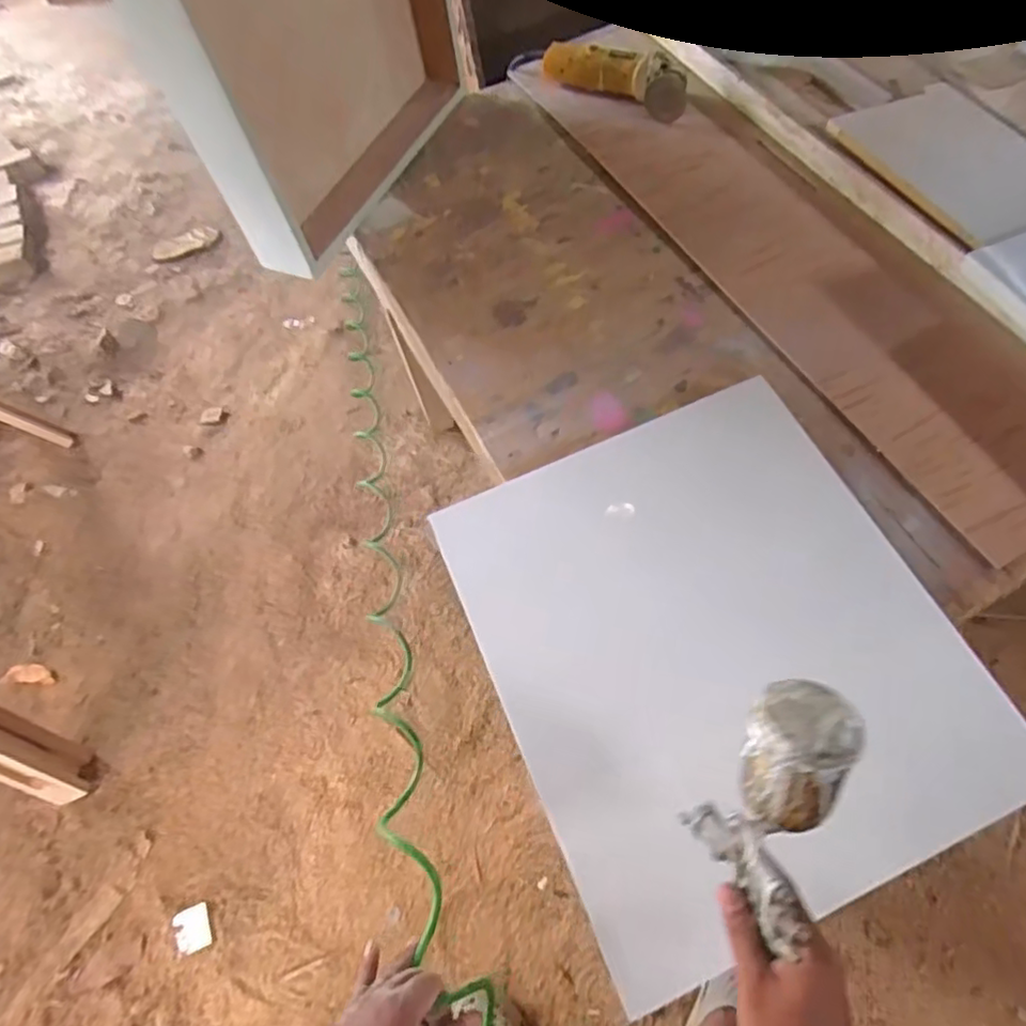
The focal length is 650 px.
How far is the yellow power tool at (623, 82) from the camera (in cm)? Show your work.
Opposite edges: (544, 51), (686, 104)
Physical size parallel to the image plane: about 27.0 cm
Size in the image = sqrt((686 - 544)^2 + (104 - 51)^2) = 152 px
Depth = focal length * physical size / size in the image = 650 * 27.0 / 152 = 115.5 cm
